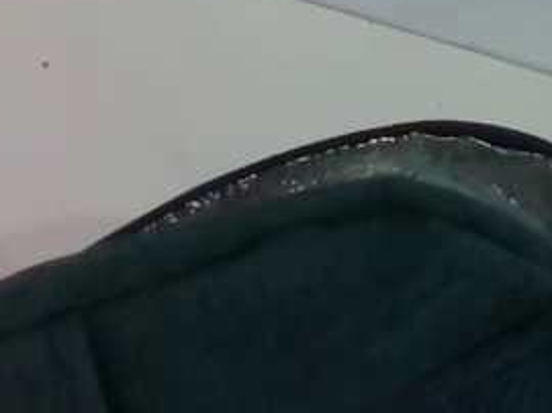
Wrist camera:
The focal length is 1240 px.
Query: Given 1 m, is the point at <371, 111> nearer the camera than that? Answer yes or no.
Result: yes
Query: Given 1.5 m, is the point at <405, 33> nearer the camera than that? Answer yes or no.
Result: yes
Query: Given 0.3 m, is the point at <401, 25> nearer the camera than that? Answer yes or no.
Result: no
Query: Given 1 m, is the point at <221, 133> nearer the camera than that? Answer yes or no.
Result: yes
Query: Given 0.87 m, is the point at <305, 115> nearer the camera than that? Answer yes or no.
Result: yes
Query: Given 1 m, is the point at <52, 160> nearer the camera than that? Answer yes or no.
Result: yes
